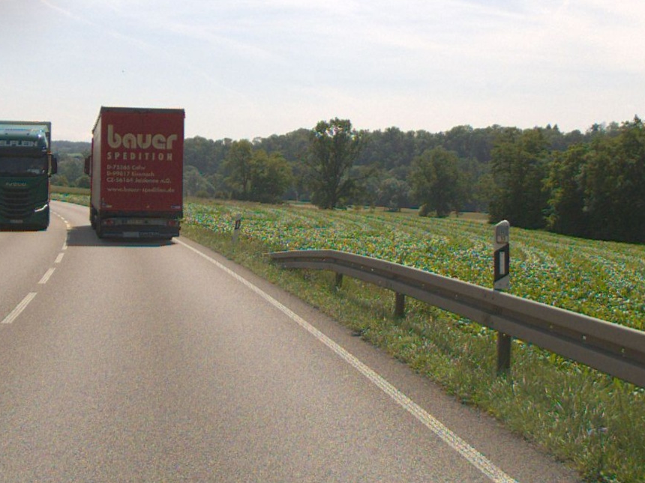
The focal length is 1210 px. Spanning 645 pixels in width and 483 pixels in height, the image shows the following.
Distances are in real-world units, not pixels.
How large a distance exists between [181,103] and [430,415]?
90.7ft

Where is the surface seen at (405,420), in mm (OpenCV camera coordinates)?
(559, 1163, 8429)

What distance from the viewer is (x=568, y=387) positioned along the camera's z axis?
884 centimetres

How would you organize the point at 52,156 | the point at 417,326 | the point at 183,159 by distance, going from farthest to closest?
the point at 52,156 → the point at 183,159 → the point at 417,326

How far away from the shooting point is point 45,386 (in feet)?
30.4

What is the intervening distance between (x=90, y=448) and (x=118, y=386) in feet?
7.32

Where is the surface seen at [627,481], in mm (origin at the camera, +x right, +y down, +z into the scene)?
(1585, 1195, 6594)

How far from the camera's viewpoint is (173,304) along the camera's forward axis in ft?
53.9

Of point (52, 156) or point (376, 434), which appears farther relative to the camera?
point (52, 156)

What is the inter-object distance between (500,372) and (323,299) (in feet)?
23.8

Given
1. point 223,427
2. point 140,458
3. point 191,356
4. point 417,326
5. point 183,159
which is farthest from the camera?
point 183,159

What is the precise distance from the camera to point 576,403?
27.4 feet

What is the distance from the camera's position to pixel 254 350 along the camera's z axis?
11632 millimetres

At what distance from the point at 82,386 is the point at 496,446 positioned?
3.45 metres

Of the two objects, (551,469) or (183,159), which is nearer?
(551,469)

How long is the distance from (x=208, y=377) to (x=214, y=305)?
246 inches

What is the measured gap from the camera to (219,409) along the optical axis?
8534 millimetres

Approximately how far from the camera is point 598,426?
7.29 meters

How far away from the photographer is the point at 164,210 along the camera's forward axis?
35805 millimetres

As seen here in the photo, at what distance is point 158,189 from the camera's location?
35.7 meters

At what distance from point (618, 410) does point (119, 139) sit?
29.0 metres

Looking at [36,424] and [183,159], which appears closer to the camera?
[36,424]

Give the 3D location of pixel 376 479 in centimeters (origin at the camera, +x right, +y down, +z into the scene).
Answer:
(29, 122, 663)
